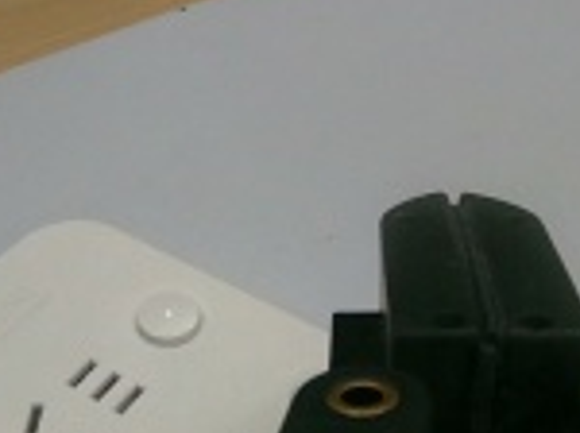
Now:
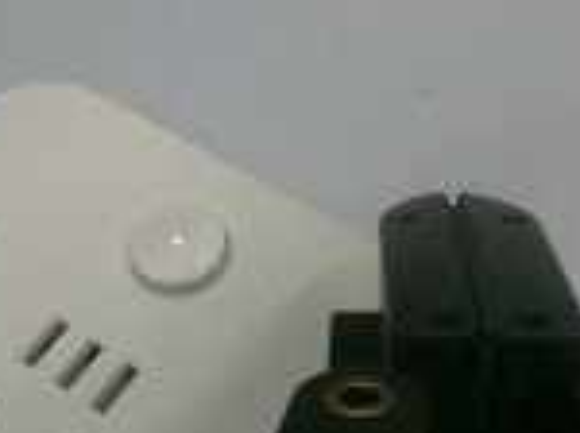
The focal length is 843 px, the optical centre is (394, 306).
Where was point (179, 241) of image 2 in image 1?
[170, 313]
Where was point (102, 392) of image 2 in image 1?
[121, 402]
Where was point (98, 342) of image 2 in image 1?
[117, 373]
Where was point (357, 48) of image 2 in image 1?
[282, 209]
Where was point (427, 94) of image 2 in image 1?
[331, 240]
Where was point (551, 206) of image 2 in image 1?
hidden
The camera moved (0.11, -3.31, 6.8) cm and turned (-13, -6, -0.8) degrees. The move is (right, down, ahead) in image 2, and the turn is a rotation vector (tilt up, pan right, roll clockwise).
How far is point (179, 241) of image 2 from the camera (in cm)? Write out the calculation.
Match in image 1: (170, 313)
Lens distortion: small
Without the rotation = (170, 313) rotated by (13, 6, 0.8) degrees = (260, 118)
Shift in y = 118 − 241 = -123 px
Pixels from centre = 118 − 306 = -188 px
Depth = (focal length × move down − pixels from centre × move ahead) ÷ shift = (843 × (-3.31) − (-188) × 6.8) ÷ (-123) = (-2790.33 − (-1278.4)) ÷ (-123) = -1511.93 ÷ (-123) = 12.3 cm
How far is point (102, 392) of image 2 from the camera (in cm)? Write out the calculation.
Match in image 1: (121, 402)
Lens distortion: small
Without the rotation = (121, 402) rotated by (13, 6, 0.8) degrees = (216, 207)
Shift in y = 207 − 392 = -185 px
Pixels from centre = 207 − 306 = -99 px
Depth = (focal length × move down − pixels from centre × move ahead) ÷ shift = (843 × (-3.31) − (-99) × 6.8) ÷ (-185) = (-2790.33 − (-673.2)) ÷ (-185) = -2117.13 ÷ (-185) = 11.4 cm
